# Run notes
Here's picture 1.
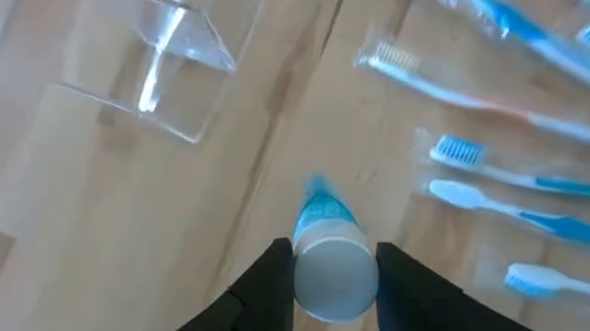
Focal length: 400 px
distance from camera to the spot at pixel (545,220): 23.3 cm
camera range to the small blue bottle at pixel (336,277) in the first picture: 9.6 cm
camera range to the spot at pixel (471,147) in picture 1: 24.5 cm
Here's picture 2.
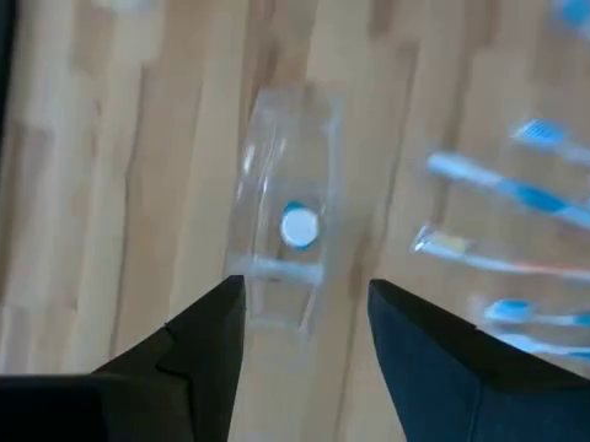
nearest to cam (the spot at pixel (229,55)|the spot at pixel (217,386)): the spot at pixel (217,386)
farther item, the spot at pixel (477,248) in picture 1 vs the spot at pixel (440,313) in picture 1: the spot at pixel (477,248) in picture 1
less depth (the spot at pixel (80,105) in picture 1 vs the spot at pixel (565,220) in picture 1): the spot at pixel (565,220) in picture 1
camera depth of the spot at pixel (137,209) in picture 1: 26.8 cm
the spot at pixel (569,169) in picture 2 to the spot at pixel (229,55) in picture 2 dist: 29.2 cm
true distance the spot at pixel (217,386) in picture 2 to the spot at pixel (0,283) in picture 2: 39.1 cm
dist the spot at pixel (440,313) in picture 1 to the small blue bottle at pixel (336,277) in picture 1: 3.4 cm
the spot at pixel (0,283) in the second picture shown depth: 36.0 cm
